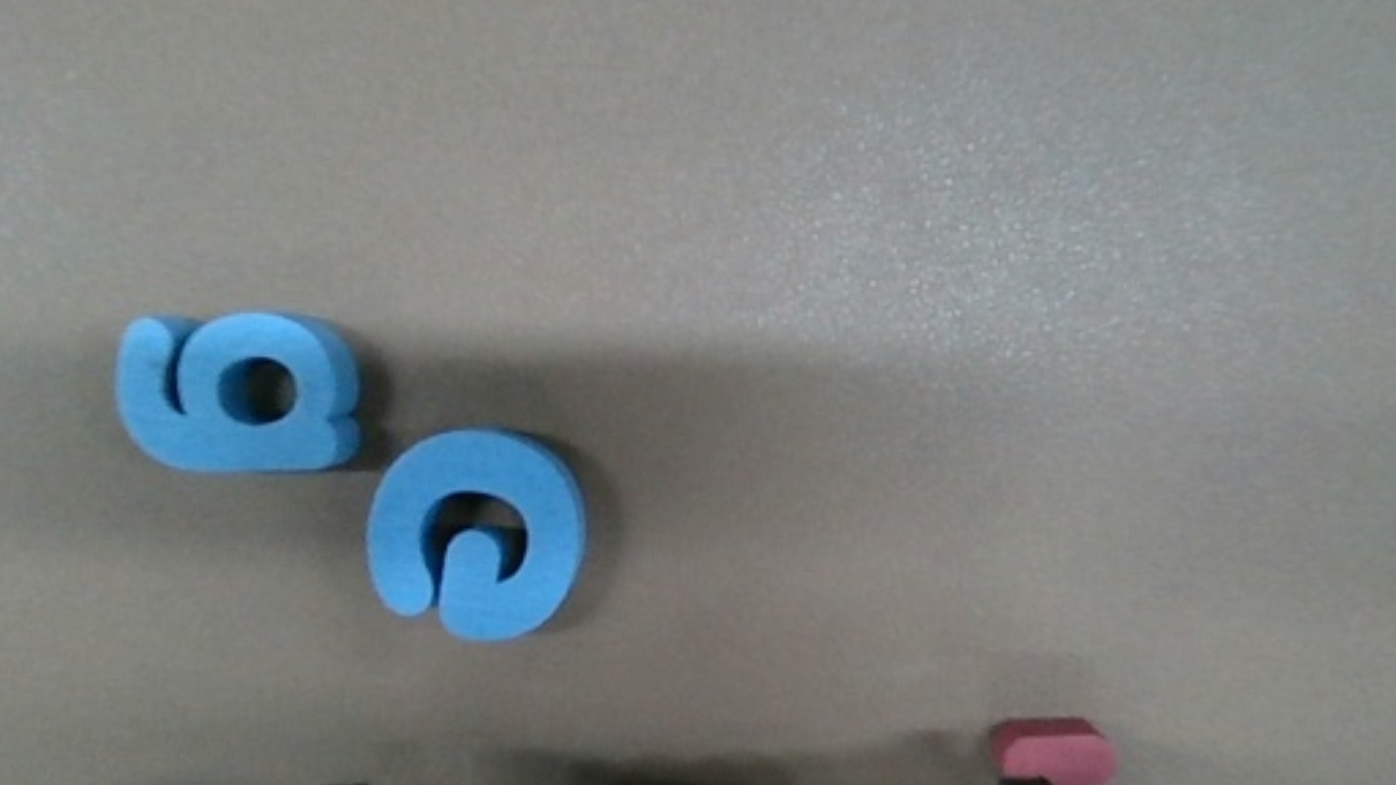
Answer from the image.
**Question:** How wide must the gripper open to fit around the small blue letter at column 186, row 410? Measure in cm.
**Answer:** about 2.3cm

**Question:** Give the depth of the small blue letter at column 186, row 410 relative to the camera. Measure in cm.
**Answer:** about 15.4cm

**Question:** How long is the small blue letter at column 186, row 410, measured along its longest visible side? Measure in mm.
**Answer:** about 34mm

